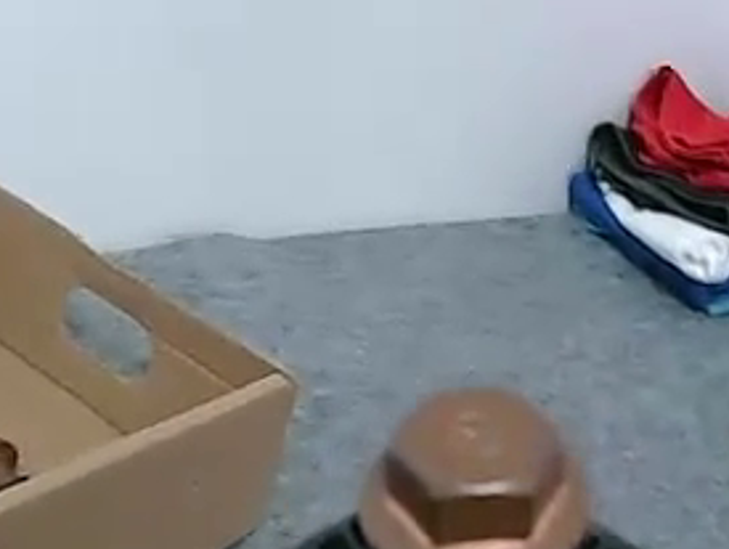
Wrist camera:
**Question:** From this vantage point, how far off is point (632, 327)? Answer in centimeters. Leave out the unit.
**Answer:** 64.7

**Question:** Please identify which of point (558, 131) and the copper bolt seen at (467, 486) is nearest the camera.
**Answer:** copper bolt seen at (467, 486)

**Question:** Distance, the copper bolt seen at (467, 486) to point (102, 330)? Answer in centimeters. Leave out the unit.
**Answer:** 44.1

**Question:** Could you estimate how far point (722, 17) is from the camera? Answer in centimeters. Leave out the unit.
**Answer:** 77.0

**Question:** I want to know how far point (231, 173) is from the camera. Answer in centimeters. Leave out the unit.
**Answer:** 62.1

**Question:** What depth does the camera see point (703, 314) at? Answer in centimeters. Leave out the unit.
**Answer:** 68.5

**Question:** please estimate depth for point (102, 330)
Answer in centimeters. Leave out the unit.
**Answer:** 53.7

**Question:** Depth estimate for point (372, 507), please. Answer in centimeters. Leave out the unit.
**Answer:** 12.0

